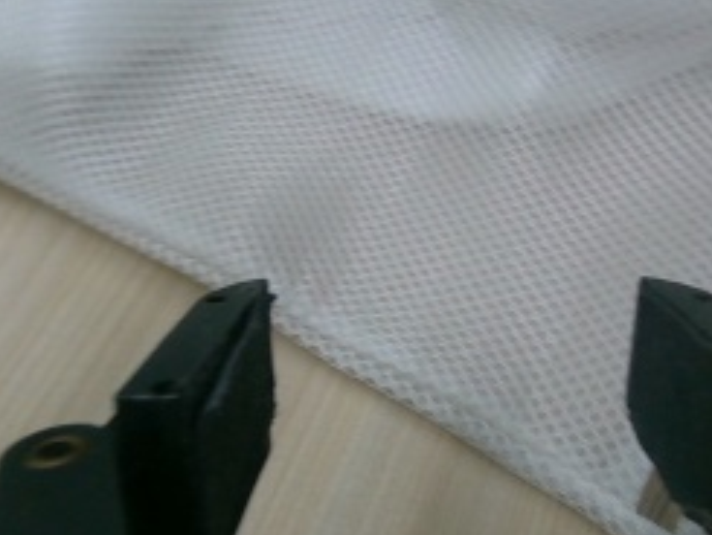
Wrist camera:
Checking the spot at pixel (103,236) against the spot at pixel (387,533), the one with less depth is the spot at pixel (387,533).
The spot at pixel (553,190) has a depth from the camera of 21.0 cm.
In the real scene, the spot at pixel (387,533) and the spot at pixel (553,190) are separated by 12.1 cm, point to point.
The straight-line distance between the spot at pixel (103,236) and the spot at pixel (300,530) is 13.0 cm.
